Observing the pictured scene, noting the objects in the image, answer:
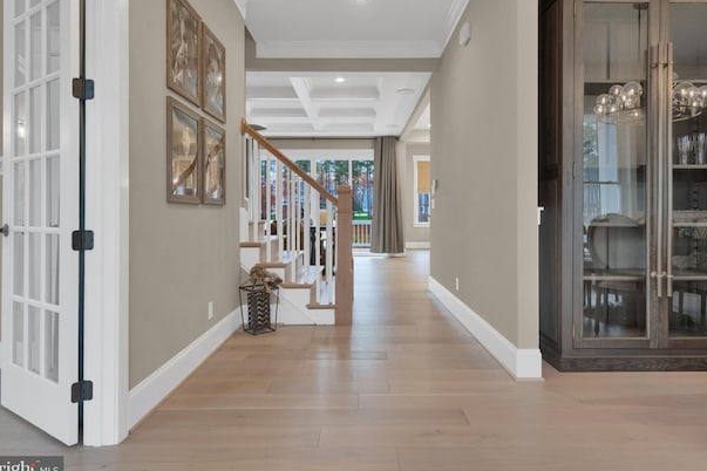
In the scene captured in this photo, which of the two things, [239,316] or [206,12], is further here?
[239,316]

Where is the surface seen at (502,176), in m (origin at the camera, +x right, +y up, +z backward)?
(1.00, 0.40, -3.01)

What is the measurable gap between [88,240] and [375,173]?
9.10 m

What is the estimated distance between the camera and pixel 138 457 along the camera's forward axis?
1839 millimetres

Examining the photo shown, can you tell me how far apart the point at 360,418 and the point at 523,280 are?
129 cm

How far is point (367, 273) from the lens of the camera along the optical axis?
7.76 m

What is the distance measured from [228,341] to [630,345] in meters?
2.86

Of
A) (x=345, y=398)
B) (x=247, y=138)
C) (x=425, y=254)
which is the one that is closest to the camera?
(x=345, y=398)

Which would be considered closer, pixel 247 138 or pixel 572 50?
pixel 572 50

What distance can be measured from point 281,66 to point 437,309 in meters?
3.24

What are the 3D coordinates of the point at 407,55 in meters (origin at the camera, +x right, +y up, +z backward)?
(0.62, 2.07, -5.18)

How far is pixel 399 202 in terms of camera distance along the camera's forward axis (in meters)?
10.7

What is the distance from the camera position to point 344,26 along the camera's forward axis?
184 inches

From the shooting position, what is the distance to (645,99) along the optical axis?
2.86 metres

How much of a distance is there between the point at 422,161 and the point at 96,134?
10561mm

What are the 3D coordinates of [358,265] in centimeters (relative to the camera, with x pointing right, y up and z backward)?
(9, -59, -899)

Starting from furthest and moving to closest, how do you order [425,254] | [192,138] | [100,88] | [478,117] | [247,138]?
1. [425,254]
2. [247,138]
3. [478,117]
4. [192,138]
5. [100,88]

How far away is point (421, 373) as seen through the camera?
113 inches

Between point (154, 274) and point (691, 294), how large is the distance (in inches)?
130

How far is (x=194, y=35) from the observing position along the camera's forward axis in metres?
2.93

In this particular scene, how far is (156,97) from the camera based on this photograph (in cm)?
240

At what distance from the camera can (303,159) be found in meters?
11.4

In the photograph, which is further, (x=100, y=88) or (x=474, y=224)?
(x=474, y=224)
